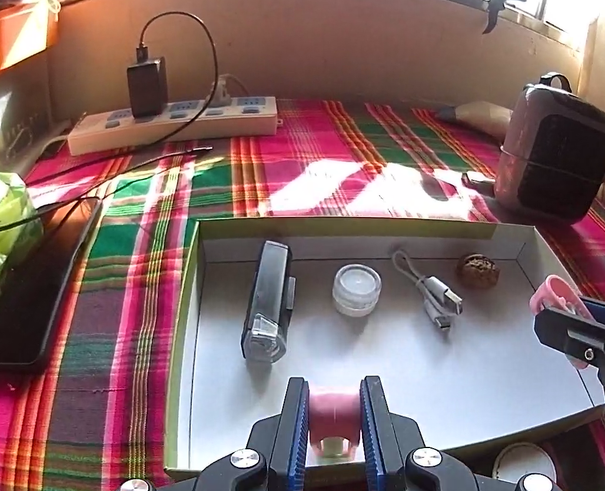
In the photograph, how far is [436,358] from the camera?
0.185 m

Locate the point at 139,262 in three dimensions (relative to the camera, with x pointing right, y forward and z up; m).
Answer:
(-0.112, 0.232, -0.009)

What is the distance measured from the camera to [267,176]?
32.3 centimetres

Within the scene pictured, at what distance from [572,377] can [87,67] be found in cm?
67.6

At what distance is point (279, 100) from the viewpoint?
499 millimetres

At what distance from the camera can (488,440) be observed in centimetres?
11.4

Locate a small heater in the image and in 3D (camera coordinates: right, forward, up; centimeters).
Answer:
[557, 161], at (22.5, 26.3, 8.5)

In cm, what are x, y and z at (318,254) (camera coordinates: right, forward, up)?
(1.0, 23.6, -0.6)

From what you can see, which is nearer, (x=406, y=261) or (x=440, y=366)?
(x=440, y=366)

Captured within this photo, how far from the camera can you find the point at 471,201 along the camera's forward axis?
322mm

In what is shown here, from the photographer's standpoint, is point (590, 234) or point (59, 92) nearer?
point (590, 234)

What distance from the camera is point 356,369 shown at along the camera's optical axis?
17.9cm

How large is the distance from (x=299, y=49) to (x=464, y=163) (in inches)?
11.48

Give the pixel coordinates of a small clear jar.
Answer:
[358, 288]

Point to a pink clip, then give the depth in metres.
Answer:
(333, 413), 0.101 metres

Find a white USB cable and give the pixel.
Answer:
[429,296]

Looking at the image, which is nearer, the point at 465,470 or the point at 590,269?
the point at 465,470

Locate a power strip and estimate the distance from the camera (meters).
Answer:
[174, 122], 0.371 meters

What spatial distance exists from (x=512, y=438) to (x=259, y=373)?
125 mm

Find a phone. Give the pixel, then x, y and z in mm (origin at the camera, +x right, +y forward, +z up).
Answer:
(33, 296), at (-182, 194, -27)

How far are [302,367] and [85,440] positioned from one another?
122 millimetres

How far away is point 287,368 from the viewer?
17.7 centimetres

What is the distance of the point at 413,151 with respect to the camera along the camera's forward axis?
1.313ft
